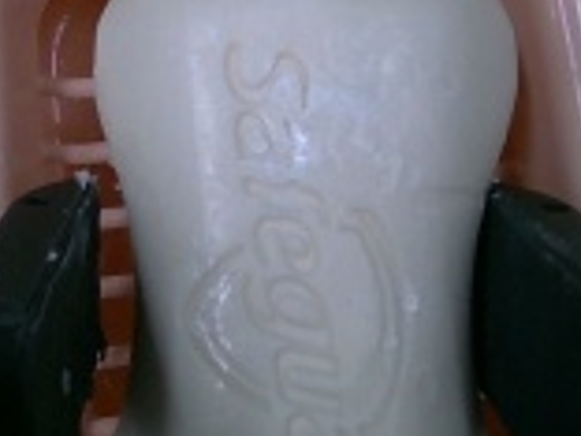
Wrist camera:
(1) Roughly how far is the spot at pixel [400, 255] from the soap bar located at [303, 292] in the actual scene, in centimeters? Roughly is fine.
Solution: My estimate is 1 cm.
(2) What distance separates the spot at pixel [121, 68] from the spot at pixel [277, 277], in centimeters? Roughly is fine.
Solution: I'd say 3 cm.
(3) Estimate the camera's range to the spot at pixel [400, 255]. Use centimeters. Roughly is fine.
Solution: The depth is 8 cm.
